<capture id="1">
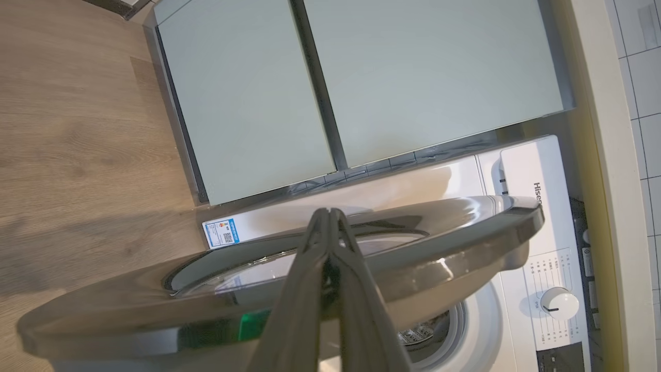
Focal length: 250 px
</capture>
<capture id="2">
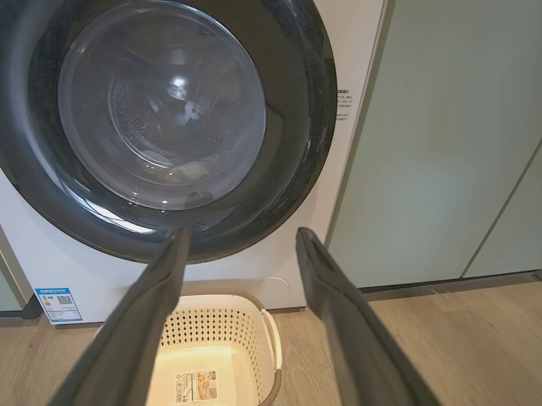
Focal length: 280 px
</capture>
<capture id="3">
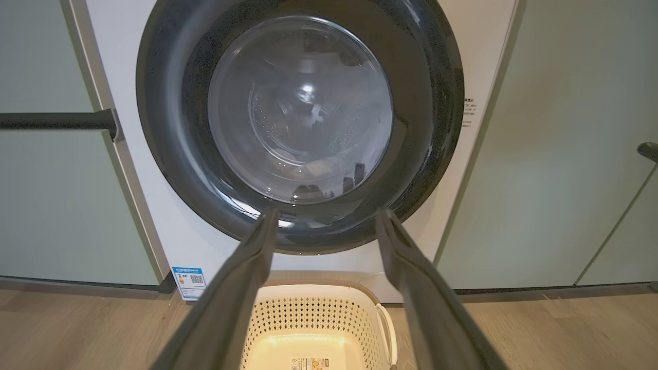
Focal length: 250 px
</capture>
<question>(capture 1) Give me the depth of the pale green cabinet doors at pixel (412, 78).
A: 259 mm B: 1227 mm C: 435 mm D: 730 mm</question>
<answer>C: 435 mm</answer>
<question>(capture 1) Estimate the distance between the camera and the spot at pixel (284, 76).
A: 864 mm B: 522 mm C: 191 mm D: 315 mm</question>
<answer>B: 522 mm</answer>
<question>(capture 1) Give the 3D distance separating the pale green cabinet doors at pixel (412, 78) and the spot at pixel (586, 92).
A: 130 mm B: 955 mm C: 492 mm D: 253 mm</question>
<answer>D: 253 mm</answer>
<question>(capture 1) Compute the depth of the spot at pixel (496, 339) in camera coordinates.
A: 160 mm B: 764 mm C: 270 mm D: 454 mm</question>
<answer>D: 454 mm</answer>
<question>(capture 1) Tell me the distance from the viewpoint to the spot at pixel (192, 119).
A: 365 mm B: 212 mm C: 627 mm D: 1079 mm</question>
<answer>C: 627 mm</answer>
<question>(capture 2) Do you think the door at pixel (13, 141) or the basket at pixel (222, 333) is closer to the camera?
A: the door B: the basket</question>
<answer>A: the door</answer>
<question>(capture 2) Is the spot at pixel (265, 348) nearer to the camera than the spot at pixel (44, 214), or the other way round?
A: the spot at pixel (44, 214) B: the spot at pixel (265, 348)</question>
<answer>A: the spot at pixel (44, 214)</answer>
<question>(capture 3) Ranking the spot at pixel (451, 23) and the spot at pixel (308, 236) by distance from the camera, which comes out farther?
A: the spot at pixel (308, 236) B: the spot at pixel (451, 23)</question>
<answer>A: the spot at pixel (308, 236)</answer>
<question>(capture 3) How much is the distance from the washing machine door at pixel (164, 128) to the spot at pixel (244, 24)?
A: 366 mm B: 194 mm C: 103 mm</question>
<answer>B: 194 mm</answer>
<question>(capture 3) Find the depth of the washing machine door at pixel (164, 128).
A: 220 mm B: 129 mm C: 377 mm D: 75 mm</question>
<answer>C: 377 mm</answer>
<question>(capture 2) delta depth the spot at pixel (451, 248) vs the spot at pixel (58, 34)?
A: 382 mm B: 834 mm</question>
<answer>A: 382 mm</answer>
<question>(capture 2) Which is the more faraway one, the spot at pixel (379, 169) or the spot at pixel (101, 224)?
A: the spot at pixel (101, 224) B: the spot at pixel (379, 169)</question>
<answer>B: the spot at pixel (379, 169)</answer>
